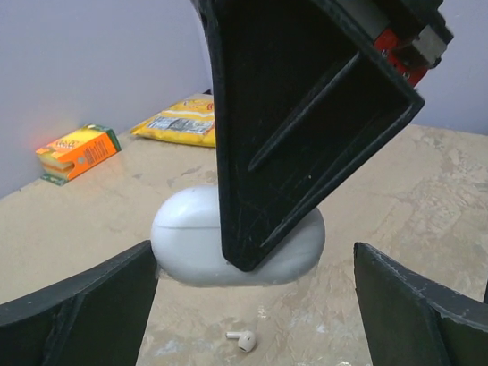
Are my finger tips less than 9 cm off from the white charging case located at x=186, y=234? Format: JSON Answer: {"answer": true}
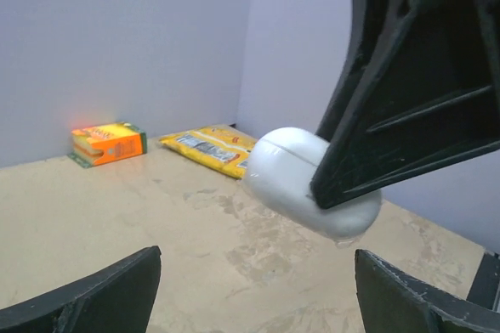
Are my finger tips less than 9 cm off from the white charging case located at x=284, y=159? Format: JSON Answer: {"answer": true}
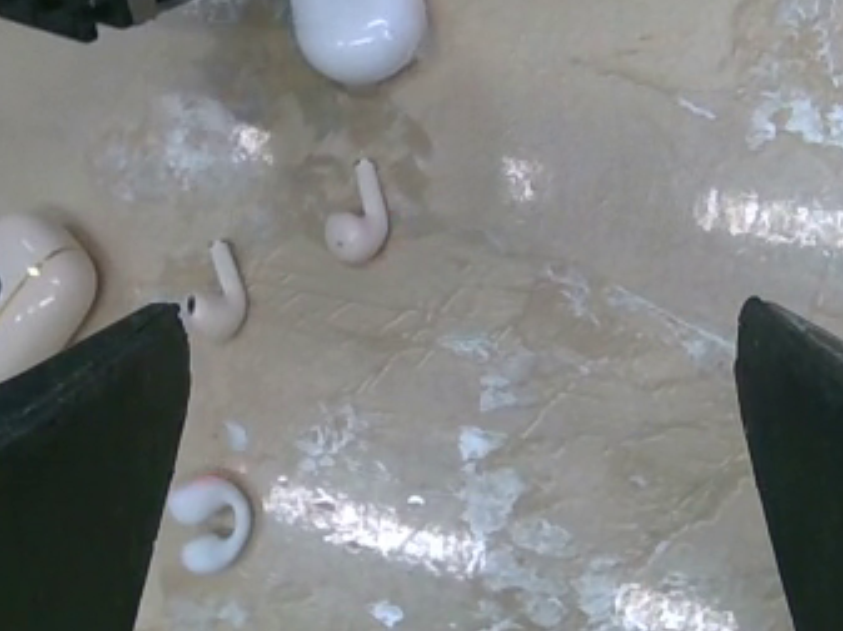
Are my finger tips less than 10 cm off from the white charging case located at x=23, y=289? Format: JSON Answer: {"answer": false}
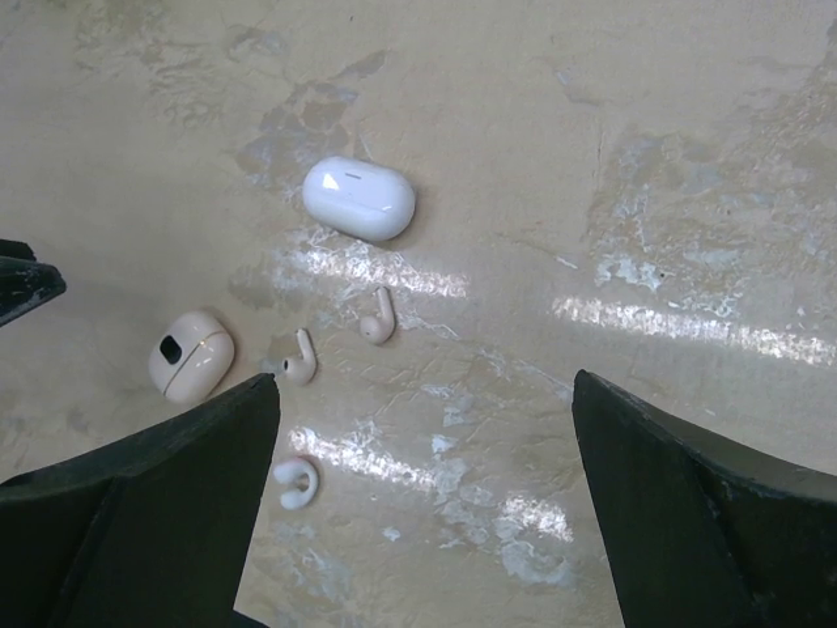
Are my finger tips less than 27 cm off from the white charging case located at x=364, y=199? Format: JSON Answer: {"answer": true}
